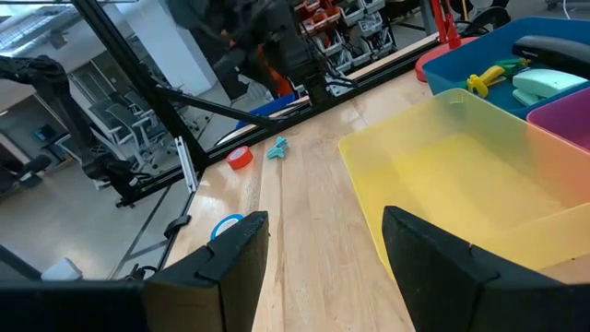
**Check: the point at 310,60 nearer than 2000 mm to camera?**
yep

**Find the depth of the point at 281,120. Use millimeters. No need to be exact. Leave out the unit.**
759

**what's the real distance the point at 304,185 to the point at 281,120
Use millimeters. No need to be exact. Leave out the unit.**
290

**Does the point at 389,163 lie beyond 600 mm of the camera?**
nope

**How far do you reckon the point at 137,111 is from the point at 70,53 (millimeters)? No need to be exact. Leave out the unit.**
1461

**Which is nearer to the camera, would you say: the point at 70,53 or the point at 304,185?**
point at 304,185

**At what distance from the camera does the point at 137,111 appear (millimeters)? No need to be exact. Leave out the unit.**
3870

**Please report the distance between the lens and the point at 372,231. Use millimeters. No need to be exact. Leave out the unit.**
281

